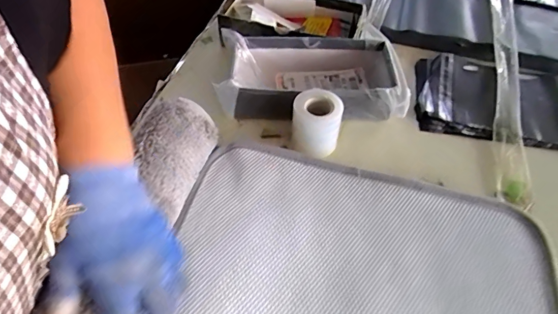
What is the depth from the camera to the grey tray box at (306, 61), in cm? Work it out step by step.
Opposite edges: (234, 78), (399, 79)
Actual span across the line of sight ≈ 22.9 cm
Apparent span = sqrt((399 - 234)^2 + (79 - 78)^2) = 165 px
Focal length ≈ 400 px
Distance from the camera = focal length * actual span / apparent span = 400 * 22.9 / 165 = 55.5 cm
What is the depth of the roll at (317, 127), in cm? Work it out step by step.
Opposite edges: (317, 88), (317, 157)
Actual span across the line of sight ≈ 8.7 cm
Apparent span = 157 - 88 = 69 px
Distance from the camera = focal length * actual span / apparent span = 400 * 8.7 / 69 = 50.4 cm
